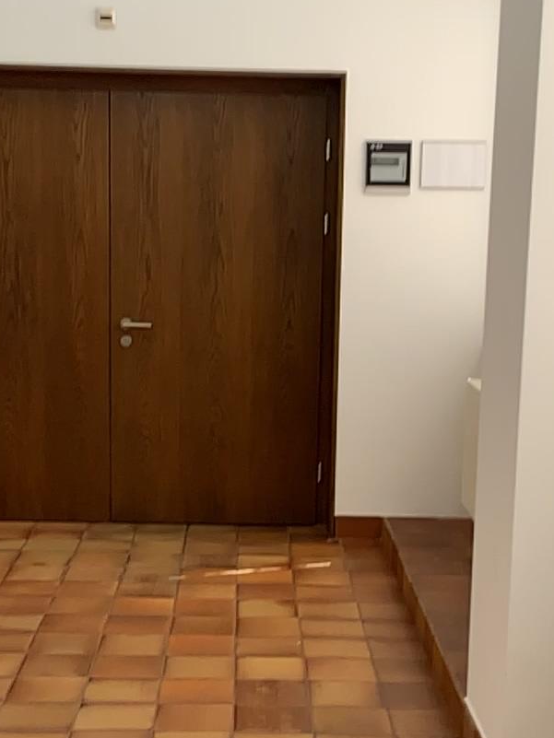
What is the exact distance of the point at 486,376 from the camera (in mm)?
3956

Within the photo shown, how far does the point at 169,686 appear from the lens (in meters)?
4.84

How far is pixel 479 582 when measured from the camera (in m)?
3.90

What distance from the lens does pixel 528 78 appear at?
3.79 metres
